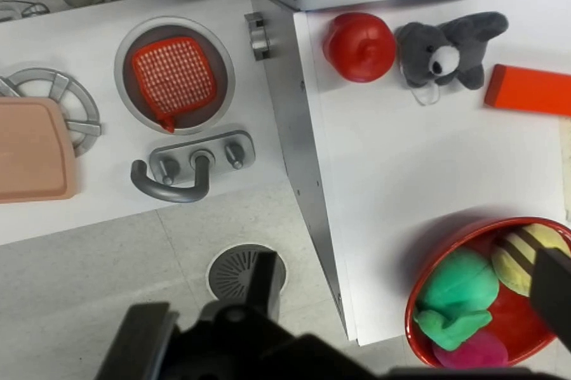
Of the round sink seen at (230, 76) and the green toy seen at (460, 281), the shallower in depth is the green toy.
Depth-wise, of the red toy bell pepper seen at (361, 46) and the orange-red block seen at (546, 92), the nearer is the red toy bell pepper.
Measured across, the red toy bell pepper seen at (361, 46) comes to 3.8 centimetres.
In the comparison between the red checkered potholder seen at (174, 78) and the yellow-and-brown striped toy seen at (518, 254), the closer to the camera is the yellow-and-brown striped toy.
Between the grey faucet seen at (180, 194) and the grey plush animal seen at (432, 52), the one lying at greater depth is the grey faucet.
